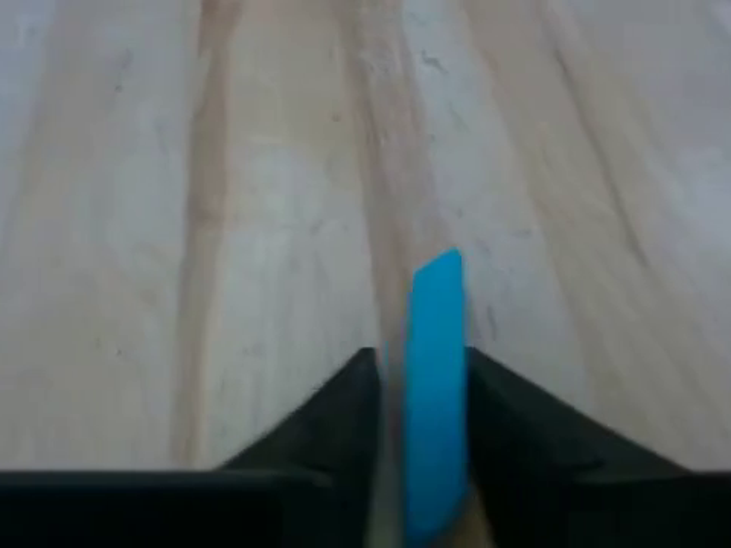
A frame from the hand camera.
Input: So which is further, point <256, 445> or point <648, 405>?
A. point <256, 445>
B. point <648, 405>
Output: B.
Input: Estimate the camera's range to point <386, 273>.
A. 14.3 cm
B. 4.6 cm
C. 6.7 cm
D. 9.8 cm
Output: D.
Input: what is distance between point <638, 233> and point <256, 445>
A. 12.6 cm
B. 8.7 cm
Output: B.
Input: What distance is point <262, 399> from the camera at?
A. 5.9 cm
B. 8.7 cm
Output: B.
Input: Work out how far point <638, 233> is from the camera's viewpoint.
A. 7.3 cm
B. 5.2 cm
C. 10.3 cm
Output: C.
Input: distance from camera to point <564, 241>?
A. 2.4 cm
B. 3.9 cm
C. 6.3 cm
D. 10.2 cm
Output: D.
